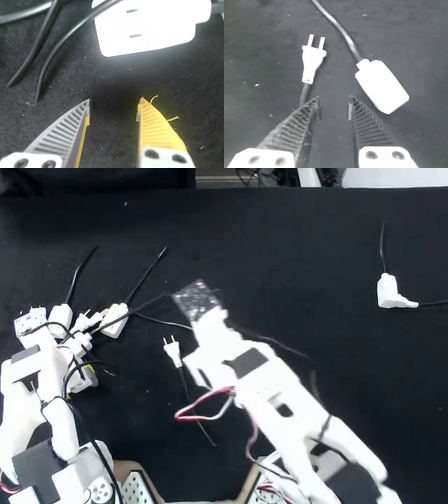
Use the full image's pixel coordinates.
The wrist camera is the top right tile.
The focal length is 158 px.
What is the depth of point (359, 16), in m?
0.18
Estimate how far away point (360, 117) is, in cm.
10.3
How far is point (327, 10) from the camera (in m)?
0.18
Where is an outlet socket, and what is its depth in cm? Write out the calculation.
Position in the image: (381, 85)
Edge pixels: (362, 60), (397, 108)
Span in the image = sqrt((397 - 362)^2 + (108 - 60)^2) = 59 px
Physical span ≈ 5.9 cm
Distance from the camera = focal length * physical span / span in the image = 158 * 5.9 / 59 = 15.8 cm
